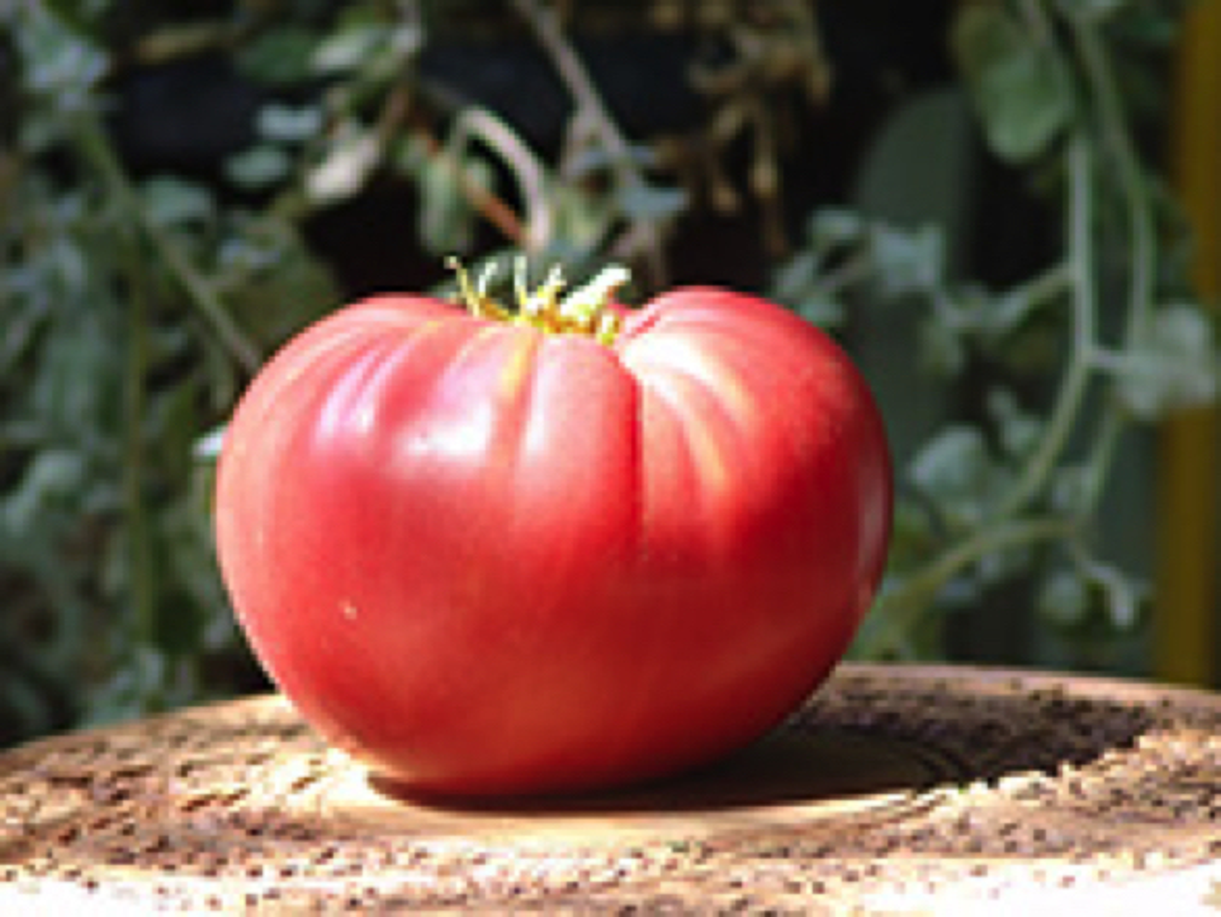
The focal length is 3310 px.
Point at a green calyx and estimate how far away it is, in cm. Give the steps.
Position in the image: (549, 301)
Edges: (459, 290), (621, 319)
Span in pixels = sqrt((621 - 459)**2 + (319 - 290)**2) = 165 px
Actual span ~ 2.5 cm
Distance from the camera = focal length * actual span / span in pixels = 3310 * 2.5 / 165 = 50.2 cm
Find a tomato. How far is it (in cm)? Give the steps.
Position in the image: (555, 528)
Edges: (223, 553), (886, 509)
Span in pixels = sqrt((886 - 223)**2 + (553 - 509)**2) = 664 px
Actual span ~ 9.7 cm
Distance from the camera = focal length * actual span / span in pixels = 3310 * 9.7 / 664 = 48.4 cm
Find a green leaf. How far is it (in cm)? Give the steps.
Position in the image: (1169, 363)
Edges: (1130, 409), (1207, 319)
Span in pixels = sqrt((1207 - 1130)**2 + (409 - 319)**2) = 118 px
Actual span ~ 2.9 cm
Distance from the camera = focal length * actual span / span in pixels = 3310 * 2.9 / 118 = 81.3 cm
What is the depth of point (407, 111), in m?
0.86
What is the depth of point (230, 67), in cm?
89.8
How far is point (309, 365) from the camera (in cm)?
49.9
